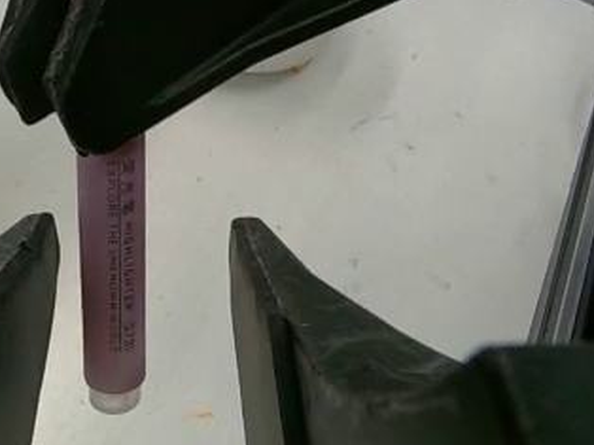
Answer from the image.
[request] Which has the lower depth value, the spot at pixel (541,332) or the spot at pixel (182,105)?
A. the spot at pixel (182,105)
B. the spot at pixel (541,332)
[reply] A
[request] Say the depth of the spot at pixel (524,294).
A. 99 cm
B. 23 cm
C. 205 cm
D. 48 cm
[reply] D
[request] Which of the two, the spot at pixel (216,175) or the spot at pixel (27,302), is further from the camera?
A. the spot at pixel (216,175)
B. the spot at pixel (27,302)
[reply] A
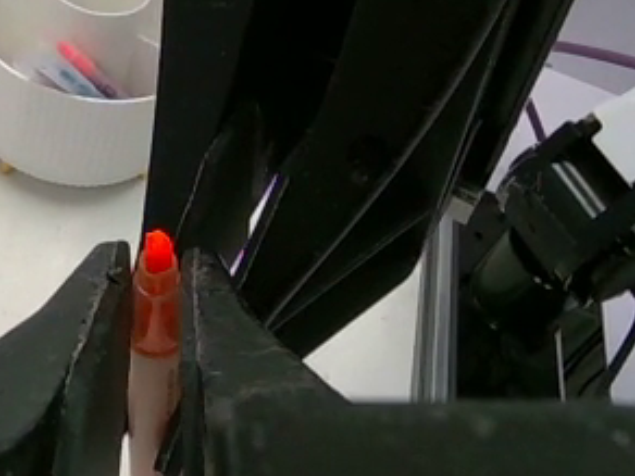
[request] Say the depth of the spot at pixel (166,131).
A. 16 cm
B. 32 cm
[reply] A
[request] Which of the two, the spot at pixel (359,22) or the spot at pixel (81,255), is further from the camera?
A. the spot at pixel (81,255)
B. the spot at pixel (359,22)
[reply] A
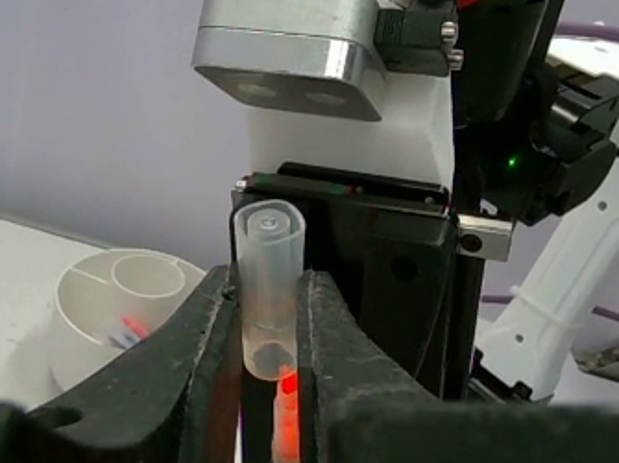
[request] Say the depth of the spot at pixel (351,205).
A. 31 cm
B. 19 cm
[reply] B
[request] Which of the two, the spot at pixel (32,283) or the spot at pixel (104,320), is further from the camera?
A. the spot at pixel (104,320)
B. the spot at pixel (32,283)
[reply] B
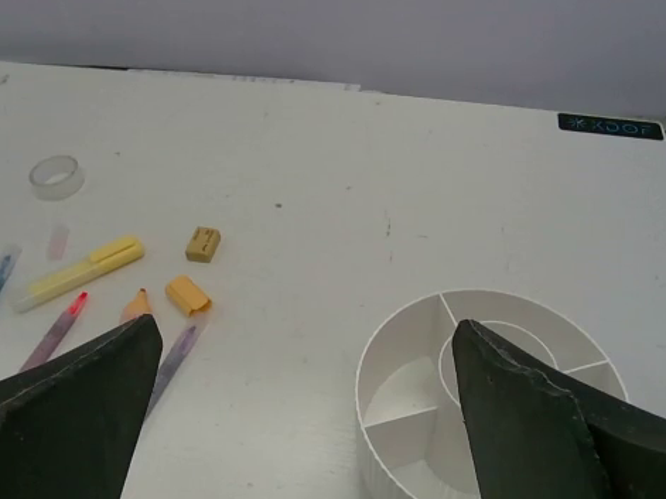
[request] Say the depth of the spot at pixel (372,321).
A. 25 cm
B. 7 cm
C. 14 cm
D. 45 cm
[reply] D
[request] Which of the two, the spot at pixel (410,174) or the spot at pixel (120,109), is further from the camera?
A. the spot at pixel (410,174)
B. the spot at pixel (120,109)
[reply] B
